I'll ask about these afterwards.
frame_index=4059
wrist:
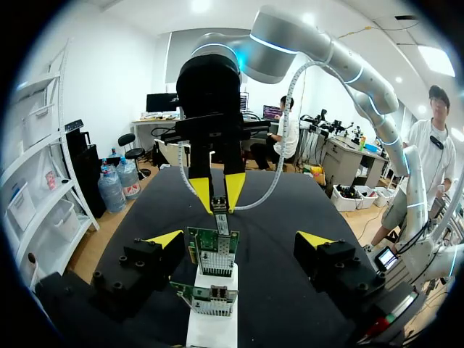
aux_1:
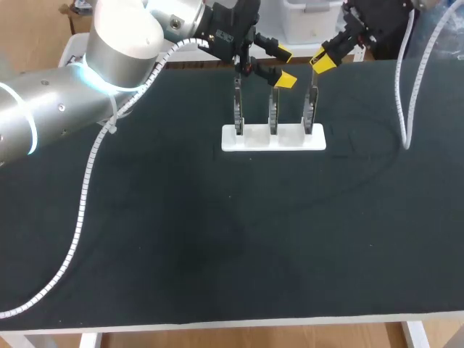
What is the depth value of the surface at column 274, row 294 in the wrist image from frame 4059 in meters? The surface at column 274, row 294 in the wrist image from frame 4059 is at a depth of 0.219 meters.
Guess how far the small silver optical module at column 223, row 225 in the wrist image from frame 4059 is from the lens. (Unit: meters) From the look of it, the small silver optical module at column 223, row 225 in the wrist image from frame 4059 is 0.178 meters from the camera.
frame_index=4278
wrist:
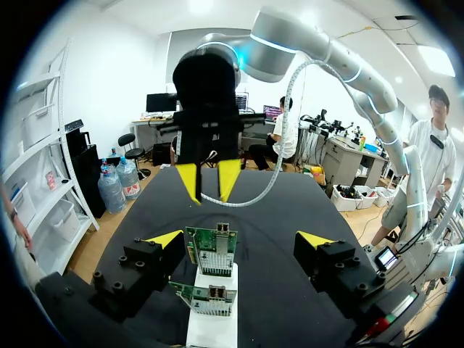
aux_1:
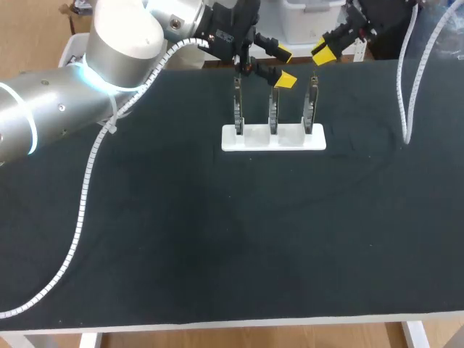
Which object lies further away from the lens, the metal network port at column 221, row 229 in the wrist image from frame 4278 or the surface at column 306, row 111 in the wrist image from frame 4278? Between the metal network port at column 221, row 229 in the wrist image from frame 4278 and the surface at column 306, row 111 in the wrist image from frame 4278, the greater distance from the camera belongs to the surface at column 306, row 111 in the wrist image from frame 4278.
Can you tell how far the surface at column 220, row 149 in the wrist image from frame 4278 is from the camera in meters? The surface at column 220, row 149 in the wrist image from frame 4278 has a depth from the camera of 0.174 meters.
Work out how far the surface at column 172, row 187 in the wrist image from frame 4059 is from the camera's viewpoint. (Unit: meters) The surface at column 172, row 187 in the wrist image from frame 4059 lies at roughly 0.492 meters from the camera.
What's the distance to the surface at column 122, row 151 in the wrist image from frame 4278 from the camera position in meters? The surface at column 122, row 151 in the wrist image from frame 4278 lies at roughly 1.908 meters from the camera.
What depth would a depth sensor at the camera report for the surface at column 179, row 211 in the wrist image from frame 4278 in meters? In camera coordinates, the surface at column 179, row 211 in the wrist image from frame 4278 has a depth of 0.398 meters.
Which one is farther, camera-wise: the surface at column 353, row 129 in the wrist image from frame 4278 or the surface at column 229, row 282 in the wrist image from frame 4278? Of the pair the surface at column 353, row 129 in the wrist image from frame 4278 and the surface at column 229, row 282 in the wrist image from frame 4278, the one farther out is the surface at column 353, row 129 in the wrist image from frame 4278.
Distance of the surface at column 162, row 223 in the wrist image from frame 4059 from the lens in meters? The estimated depth of the surface at column 162, row 223 in the wrist image from frame 4059 from the camera is 0.351 meters.
